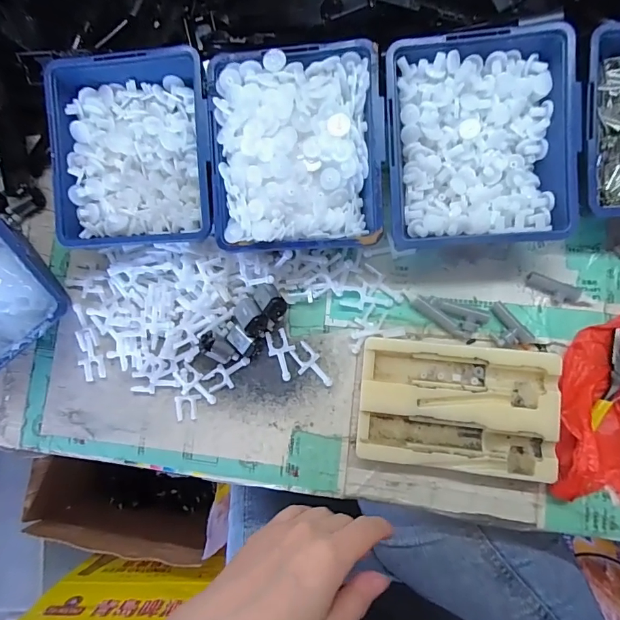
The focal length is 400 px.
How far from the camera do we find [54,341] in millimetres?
353

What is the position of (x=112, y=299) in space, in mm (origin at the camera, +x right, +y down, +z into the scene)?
(-170, -9, 346)

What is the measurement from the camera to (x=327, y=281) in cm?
31.9

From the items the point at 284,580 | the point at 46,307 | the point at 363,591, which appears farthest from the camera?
the point at 46,307

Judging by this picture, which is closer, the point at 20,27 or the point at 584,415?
the point at 584,415

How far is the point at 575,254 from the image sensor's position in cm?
31.0

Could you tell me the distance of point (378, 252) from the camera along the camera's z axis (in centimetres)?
32.3

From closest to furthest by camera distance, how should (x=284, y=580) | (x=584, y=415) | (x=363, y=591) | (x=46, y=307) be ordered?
(x=284, y=580) < (x=363, y=591) < (x=584, y=415) < (x=46, y=307)

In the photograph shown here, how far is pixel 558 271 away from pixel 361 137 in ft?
0.597

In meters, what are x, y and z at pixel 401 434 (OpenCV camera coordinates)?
(0.069, 0.093, 0.300)

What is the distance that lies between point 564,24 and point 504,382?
242 millimetres

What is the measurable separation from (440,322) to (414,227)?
77 millimetres

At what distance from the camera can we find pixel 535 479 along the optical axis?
27.8 centimetres

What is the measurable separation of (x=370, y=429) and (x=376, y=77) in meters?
0.250

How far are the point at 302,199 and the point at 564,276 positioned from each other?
20.8cm

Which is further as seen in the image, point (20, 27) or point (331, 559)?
point (20, 27)

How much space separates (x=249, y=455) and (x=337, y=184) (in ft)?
0.727

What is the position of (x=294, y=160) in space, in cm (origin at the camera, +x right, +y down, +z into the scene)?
(-1.1, -10.8, 29.0)

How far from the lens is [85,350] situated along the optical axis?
0.344 metres

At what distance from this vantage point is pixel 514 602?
0.319 meters

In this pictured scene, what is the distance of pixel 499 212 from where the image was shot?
290 millimetres

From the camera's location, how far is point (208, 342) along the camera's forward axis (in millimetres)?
308

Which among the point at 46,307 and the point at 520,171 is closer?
the point at 520,171
